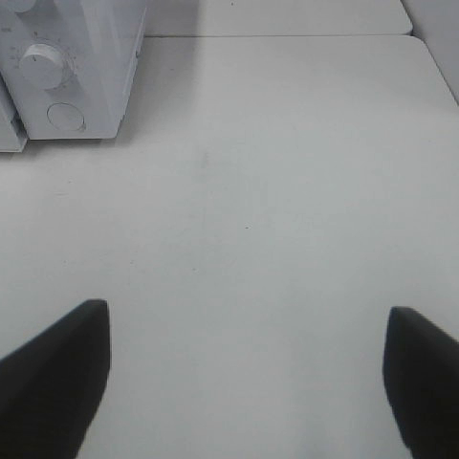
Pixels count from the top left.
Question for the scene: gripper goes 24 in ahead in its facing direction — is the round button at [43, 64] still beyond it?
Nope.
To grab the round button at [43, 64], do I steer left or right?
Left.
